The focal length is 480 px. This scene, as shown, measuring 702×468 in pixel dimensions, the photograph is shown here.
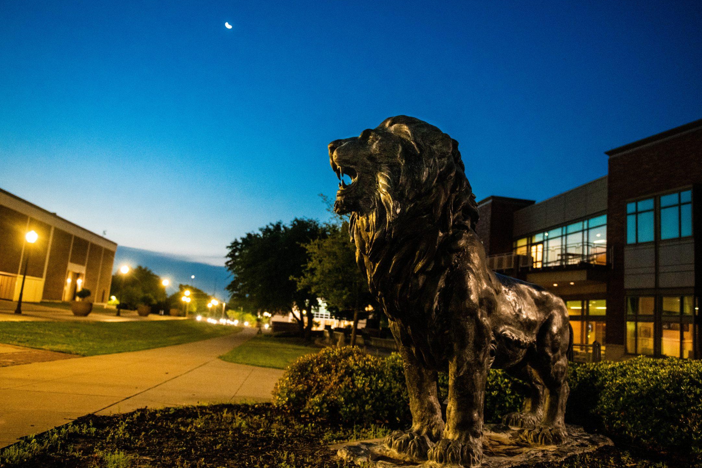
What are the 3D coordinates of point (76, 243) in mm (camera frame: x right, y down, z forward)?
(-27425, 898, 47777)

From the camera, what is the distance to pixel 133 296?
187ft

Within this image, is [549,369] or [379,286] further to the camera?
[549,369]

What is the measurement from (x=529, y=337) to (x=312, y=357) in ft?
10.3

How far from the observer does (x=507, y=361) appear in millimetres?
3760

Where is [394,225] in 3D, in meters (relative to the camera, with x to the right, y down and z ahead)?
(0.26, -0.05, 2.91)

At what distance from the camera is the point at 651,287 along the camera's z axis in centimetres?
2310

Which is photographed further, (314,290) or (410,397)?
(314,290)

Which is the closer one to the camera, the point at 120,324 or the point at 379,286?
the point at 379,286

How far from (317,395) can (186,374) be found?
210 inches

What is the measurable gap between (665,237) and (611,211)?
336cm

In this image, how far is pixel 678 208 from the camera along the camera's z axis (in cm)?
2216

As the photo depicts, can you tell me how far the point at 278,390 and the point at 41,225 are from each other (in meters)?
42.7

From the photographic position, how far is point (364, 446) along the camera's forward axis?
3.84 metres

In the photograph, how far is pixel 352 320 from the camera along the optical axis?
39.7 metres

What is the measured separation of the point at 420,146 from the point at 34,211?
4478 centimetres

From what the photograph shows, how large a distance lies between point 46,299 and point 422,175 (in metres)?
47.8

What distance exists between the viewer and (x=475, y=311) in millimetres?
3295

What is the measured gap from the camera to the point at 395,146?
2999 millimetres

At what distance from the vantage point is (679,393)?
4.67 metres

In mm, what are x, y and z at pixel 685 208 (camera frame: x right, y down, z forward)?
(15176, -1167, 21804)

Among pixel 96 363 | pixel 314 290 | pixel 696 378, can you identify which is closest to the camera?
pixel 696 378

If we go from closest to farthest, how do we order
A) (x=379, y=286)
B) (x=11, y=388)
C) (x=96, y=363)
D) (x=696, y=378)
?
(x=379, y=286), (x=696, y=378), (x=11, y=388), (x=96, y=363)
